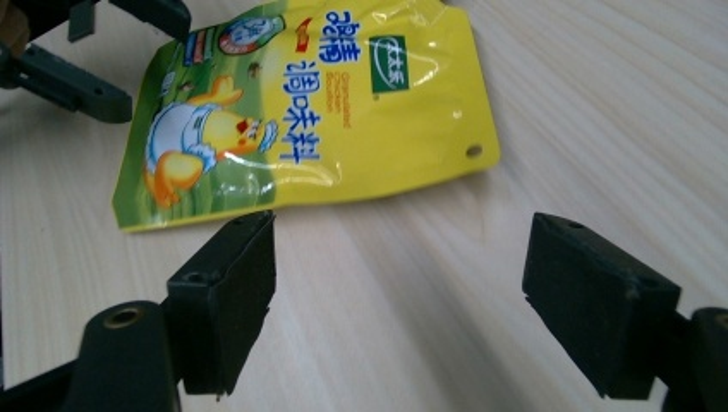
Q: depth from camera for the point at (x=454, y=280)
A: 158 mm, roughly.
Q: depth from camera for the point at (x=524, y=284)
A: 101 mm, roughly.
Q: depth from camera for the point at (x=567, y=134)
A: 171 mm, roughly.
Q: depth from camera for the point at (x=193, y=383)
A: 70 mm, roughly.
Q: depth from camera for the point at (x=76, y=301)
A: 201 mm, roughly.
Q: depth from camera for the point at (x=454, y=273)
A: 159 mm, roughly.
